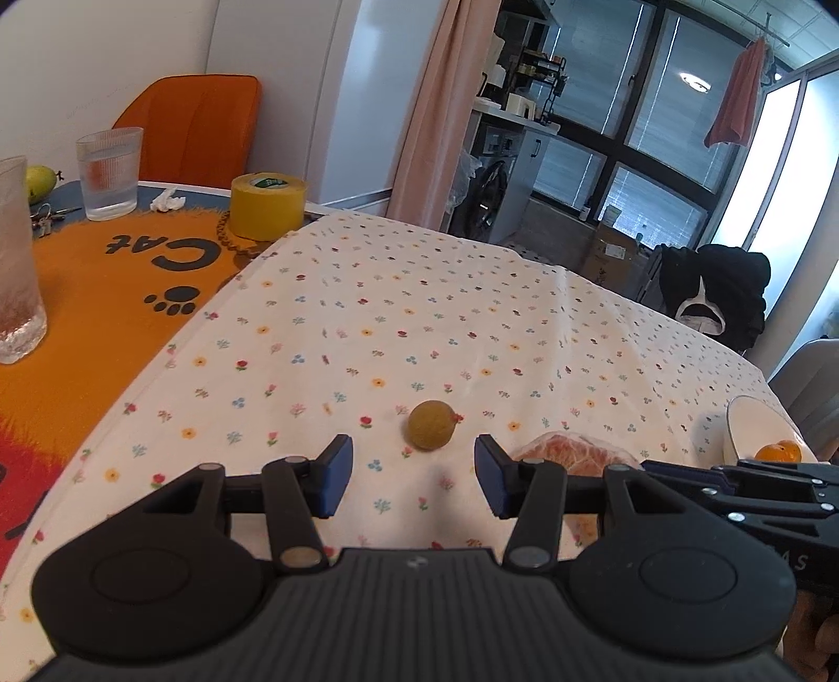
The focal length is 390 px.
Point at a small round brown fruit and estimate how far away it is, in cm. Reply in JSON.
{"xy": [431, 424], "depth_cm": 19.6}
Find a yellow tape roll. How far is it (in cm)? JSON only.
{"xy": [267, 204], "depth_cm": 32.8}
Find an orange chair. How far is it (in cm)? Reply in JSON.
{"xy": [194, 131], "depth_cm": 73.0}
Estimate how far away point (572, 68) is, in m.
2.037
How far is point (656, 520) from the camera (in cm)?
6.1
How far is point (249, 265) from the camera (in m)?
0.286
